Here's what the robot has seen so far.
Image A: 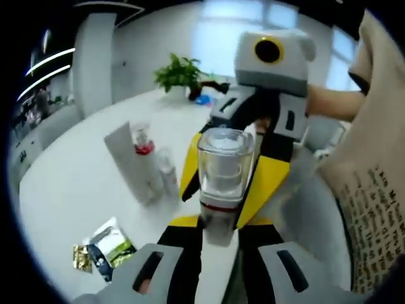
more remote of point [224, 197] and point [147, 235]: point [147, 235]
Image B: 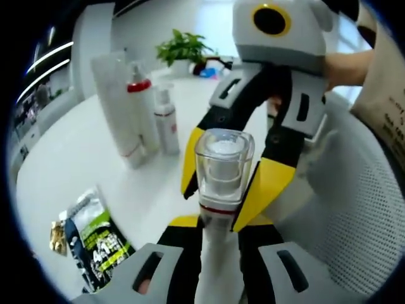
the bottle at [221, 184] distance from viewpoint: 6.8 cm
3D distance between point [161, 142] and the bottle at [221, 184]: 17.7 cm
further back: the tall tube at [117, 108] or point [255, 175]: the tall tube at [117, 108]
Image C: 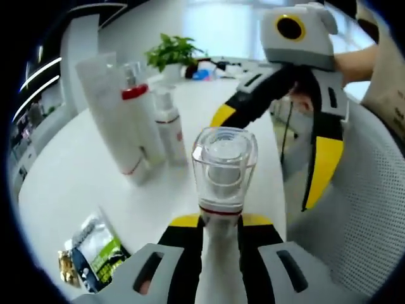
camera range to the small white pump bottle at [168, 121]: 15.2 cm
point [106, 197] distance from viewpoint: 15.4 cm
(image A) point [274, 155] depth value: 7.9 cm
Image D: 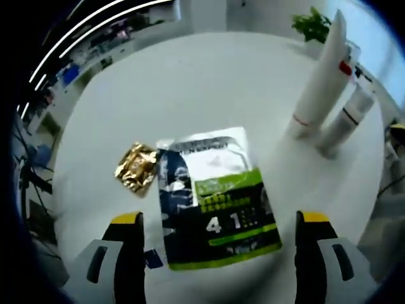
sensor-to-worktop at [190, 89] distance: 23.6 cm
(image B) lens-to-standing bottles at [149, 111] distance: 18.8 cm
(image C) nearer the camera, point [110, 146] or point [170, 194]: point [110, 146]
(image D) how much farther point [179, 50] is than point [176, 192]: 27.2 cm
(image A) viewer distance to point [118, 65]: 190.6 cm
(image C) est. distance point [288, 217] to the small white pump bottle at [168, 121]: 19.5 cm
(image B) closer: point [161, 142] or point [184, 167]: point [184, 167]
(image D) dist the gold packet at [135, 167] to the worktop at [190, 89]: 17.6 cm
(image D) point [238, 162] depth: 15.5 cm
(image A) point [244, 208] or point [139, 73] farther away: point [139, 73]
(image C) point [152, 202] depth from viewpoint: 15.9 cm
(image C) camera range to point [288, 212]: 15.0 cm
